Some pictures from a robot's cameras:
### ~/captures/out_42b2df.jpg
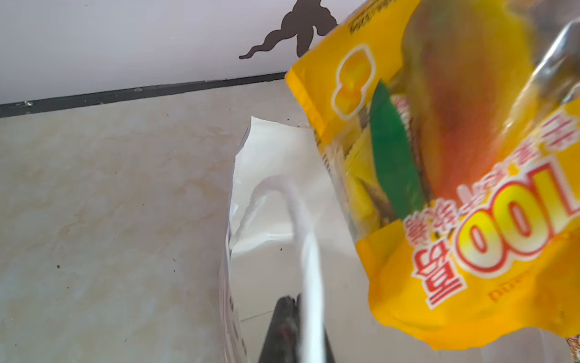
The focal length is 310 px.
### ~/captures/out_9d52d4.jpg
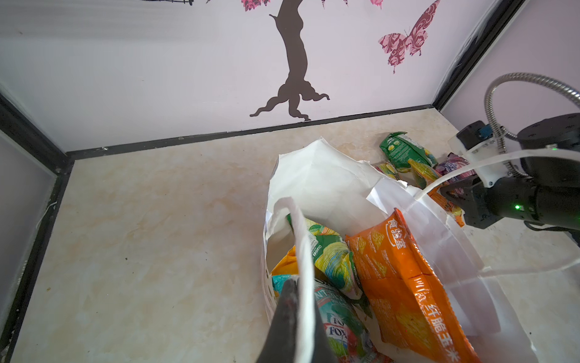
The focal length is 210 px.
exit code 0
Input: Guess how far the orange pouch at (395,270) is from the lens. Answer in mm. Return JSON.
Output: {"result_mm": 209}
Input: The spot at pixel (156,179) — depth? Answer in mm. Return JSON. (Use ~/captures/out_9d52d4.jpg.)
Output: {"result_mm": 478}
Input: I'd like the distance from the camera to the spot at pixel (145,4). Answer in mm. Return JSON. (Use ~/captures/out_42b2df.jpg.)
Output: {"result_mm": 447}
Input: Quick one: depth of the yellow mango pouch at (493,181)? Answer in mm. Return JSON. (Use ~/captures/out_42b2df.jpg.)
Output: {"result_mm": 117}
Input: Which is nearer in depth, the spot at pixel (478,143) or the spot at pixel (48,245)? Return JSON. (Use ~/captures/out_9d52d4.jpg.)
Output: {"result": "spot at pixel (478,143)"}
